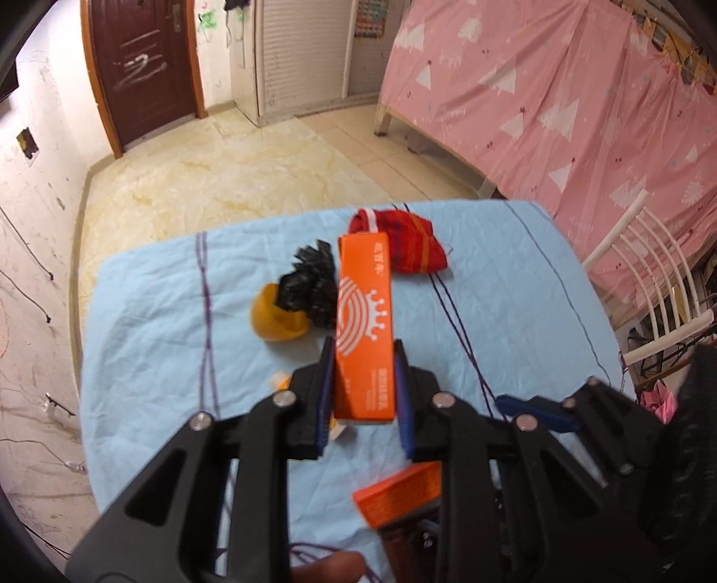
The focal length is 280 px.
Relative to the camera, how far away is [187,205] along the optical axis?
123.3cm

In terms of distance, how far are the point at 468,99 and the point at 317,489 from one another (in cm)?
159.5

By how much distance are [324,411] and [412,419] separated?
1.05 inches

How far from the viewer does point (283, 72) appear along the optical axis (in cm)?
144.7

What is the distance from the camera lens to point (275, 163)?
1475mm

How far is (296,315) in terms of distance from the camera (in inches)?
7.38

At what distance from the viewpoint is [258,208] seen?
50.10 inches

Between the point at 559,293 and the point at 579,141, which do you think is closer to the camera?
the point at 559,293

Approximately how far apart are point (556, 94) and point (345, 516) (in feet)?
5.03

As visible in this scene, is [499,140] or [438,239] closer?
[438,239]

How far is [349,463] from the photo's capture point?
15.5 centimetres

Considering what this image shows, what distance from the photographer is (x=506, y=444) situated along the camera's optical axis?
61 millimetres

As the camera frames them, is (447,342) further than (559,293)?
No

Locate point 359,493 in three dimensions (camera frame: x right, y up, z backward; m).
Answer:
(-0.002, -0.131, -0.136)

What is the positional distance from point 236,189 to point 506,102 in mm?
1479

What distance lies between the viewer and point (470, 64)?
1.01m

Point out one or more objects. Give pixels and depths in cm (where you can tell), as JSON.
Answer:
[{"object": "crumpled black bag", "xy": [311, 282], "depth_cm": 18.4}, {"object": "white chair", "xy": [649, 278]}, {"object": "long orange carton", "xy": [364, 314], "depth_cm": 11.6}, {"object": "red knitted cloth", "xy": [403, 244], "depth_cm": 23.6}, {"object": "blue-covered table", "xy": [148, 323], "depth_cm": 17.9}]

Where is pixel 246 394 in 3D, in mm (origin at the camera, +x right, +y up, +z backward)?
(-81, -78, -170)
